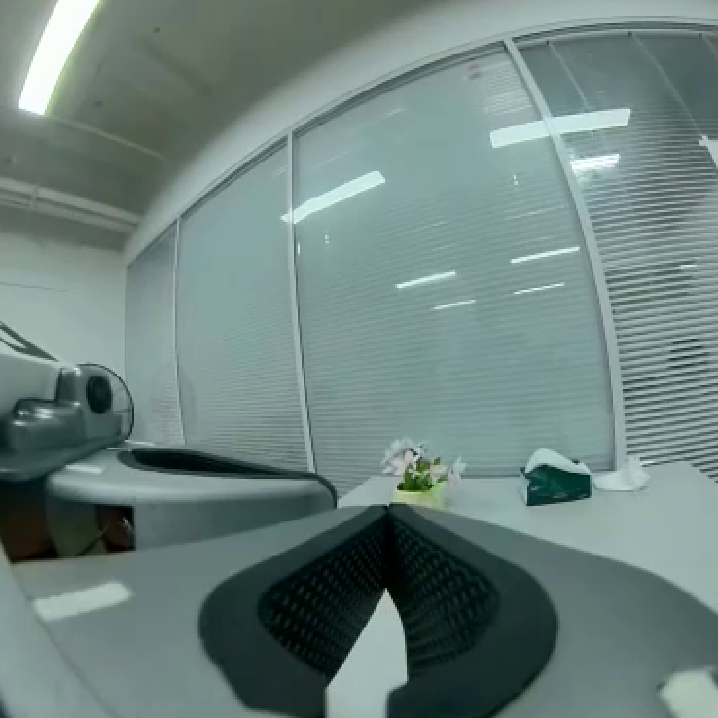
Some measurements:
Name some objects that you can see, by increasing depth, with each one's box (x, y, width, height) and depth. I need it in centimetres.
white crumpled tissue: [593, 457, 57, 35]; 55.3 cm
green tissue box: [520, 465, 72, 41]; 60.7 cm
potted flower: [383, 440, 82, 68]; 61.8 cm

